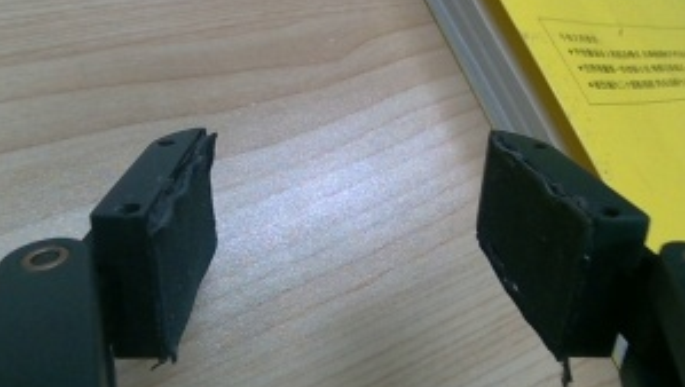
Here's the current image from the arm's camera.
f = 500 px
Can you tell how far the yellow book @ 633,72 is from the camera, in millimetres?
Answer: That's 174 mm.
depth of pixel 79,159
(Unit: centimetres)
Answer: It's about 11.7 cm away.
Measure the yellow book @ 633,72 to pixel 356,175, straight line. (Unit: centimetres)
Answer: I'd say 10.8 cm.
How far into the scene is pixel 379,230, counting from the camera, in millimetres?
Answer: Approximately 137 mm.
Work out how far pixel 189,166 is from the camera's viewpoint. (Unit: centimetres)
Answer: It's roughly 8.7 cm from the lens.
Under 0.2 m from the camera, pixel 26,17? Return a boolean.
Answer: True
